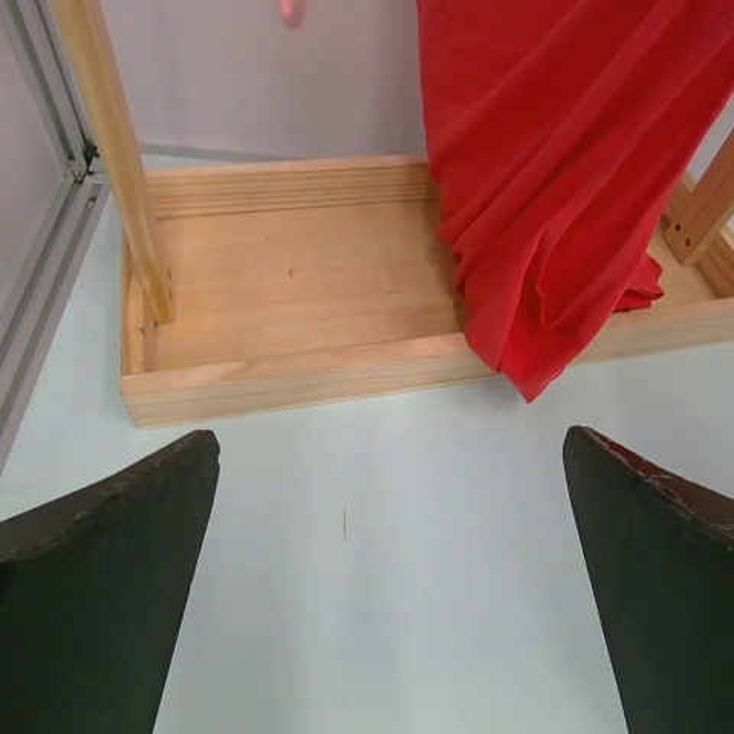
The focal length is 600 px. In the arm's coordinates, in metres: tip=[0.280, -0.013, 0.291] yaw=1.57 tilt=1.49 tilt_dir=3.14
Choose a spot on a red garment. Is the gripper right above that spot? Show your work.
Red garment: at (572, 107)
Where the gripper would land: (346, 652)
Offset right in the image ≈ 0.112 m
Offset up in the image ≈ 0.256 m
Image right, in the arm's axes = (cos(yaw), sin(yaw)) = (cos(1.57), sin(1.57)) = (0.001, 1.000)
Image up, in the arm's axes = (-sin(yaw), cos(yaw)) = (-1.000, 0.001)
Move = offset right · image right + offset up · image up = 0.112 · (0.001, 1.000) + 0.256 · (-1.000, 0.001) = (-0.256, 0.112) m
New position = tip + move = (0.280, -0.013) + (-0.256, 0.112) = (0.024, 0.099) m
Length of the move = √((-0.256)² + 0.112²) = 0.279 m
Lined up (within 0.02 m)? 0.279 ≥ 0.02, so no
